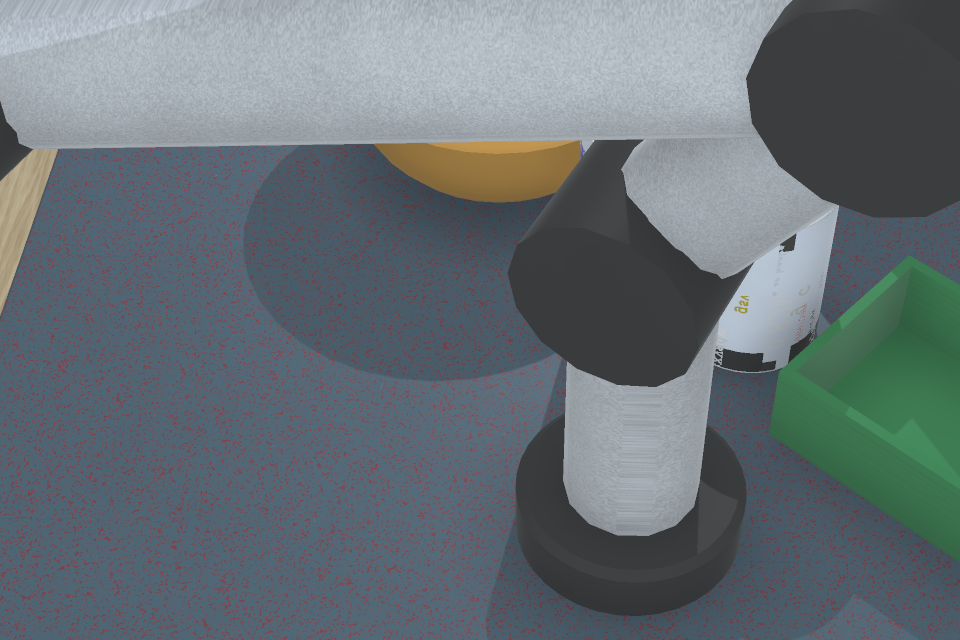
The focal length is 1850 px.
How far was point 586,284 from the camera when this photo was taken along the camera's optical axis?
28.18 inches

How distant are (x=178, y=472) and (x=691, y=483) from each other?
0.849 ft

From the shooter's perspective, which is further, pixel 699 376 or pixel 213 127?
pixel 699 376

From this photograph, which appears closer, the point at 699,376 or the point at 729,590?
the point at 699,376

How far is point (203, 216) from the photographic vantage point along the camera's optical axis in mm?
1042

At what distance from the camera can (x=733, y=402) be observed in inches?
37.17

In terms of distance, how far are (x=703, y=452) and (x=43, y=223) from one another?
40.5cm

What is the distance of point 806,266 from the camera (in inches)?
35.51

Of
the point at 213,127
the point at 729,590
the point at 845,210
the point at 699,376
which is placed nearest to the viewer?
the point at 213,127

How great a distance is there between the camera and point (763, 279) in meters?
0.900

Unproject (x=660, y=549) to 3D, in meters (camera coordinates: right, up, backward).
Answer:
(0.082, -0.104, -0.840)

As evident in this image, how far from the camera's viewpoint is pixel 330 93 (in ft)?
2.150

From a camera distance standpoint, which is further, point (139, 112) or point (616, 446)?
point (616, 446)

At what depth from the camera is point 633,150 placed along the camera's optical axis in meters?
0.724

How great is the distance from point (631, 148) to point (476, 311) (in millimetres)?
277

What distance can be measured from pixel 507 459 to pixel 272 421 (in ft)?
0.401

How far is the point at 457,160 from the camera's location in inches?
38.07

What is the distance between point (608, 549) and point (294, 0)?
0.310 m

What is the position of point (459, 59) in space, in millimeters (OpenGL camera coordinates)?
(-7, 90, -636)

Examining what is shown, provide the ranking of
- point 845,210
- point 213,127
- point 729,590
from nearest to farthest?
1. point 213,127
2. point 729,590
3. point 845,210

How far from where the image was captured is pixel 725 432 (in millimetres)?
931

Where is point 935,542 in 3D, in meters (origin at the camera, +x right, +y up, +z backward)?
(0.217, -0.106, -0.880)

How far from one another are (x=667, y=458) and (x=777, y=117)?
0.772 ft
